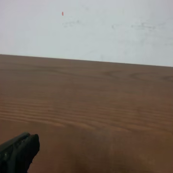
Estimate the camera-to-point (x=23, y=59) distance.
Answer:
The depth is 635 mm.
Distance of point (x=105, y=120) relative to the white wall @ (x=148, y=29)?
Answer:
They're about 374 mm apart.
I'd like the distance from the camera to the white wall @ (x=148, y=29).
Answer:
Close to 520 mm.
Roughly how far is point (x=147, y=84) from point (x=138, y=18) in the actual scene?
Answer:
The distance is about 232 mm.
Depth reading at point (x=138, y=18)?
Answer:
I'd estimate 510 mm.
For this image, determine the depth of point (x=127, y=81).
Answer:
It's 482 mm away.
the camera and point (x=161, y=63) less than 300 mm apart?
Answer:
No.
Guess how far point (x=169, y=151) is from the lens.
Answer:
Depth: 264 mm.
